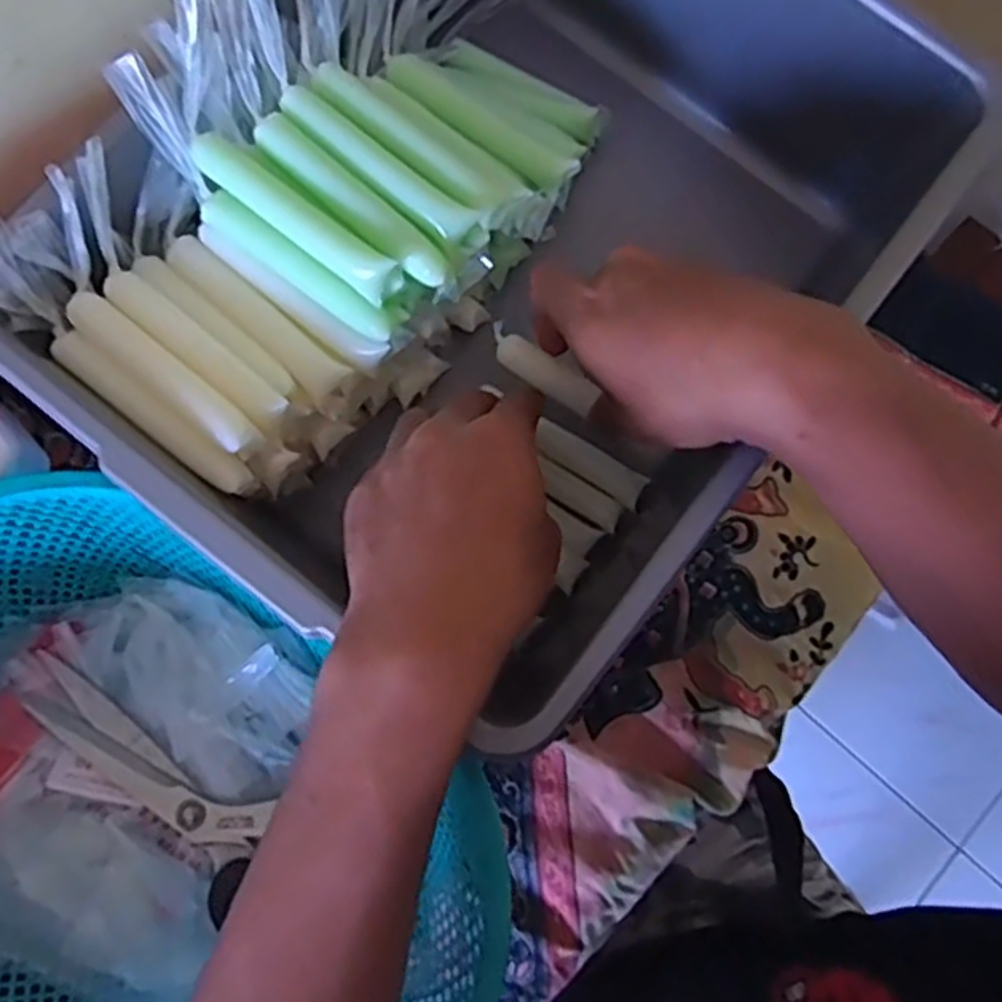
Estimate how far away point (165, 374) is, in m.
0.37
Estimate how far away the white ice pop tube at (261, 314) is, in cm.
41.4
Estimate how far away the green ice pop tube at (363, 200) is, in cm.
39.2
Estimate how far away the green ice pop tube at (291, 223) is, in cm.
38.7
